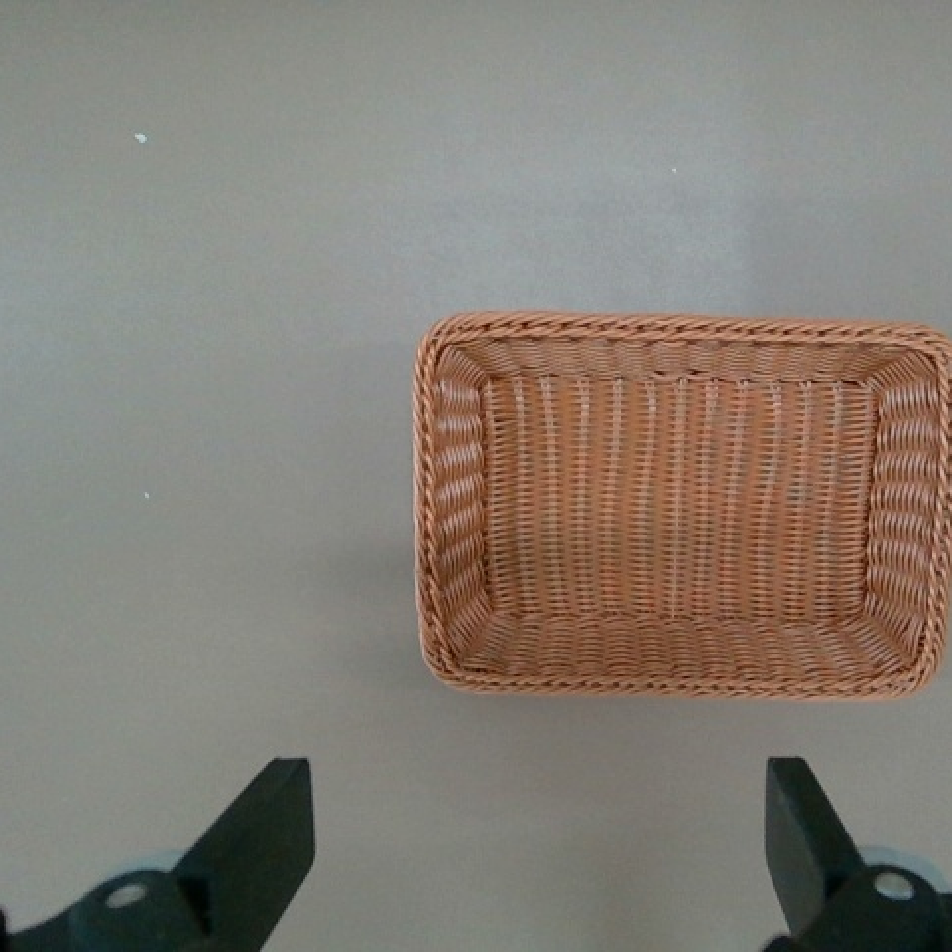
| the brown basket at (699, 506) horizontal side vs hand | Right |
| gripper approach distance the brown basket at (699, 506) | 15.0 inches |
